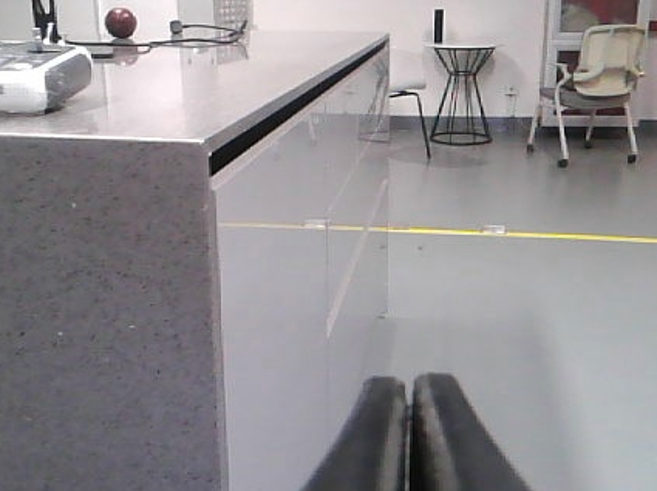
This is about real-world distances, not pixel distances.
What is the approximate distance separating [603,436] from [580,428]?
2.44 inches

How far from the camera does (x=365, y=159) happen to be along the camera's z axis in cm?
190.6

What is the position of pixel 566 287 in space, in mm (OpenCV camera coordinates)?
(944, 169, 3002)

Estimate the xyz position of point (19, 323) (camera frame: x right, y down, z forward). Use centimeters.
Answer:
(-29.2, 7.4, 74.6)

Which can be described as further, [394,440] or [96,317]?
[96,317]

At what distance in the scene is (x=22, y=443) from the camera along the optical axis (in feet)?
2.579

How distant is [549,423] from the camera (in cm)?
205.4

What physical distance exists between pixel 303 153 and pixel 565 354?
1652mm

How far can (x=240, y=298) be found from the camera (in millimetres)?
792

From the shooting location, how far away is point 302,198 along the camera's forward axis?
3.592 ft

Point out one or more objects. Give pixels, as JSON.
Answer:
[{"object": "chair", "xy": [594, 79]}, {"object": "stone-topped counter", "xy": [124, 104]}]

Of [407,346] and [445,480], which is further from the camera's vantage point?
[407,346]

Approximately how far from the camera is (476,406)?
2.142 metres

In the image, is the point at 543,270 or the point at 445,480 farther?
the point at 543,270

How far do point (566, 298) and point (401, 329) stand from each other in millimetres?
707

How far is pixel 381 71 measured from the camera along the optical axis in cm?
219.7

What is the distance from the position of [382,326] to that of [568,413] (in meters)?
0.758

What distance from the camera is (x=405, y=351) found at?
2.489 metres
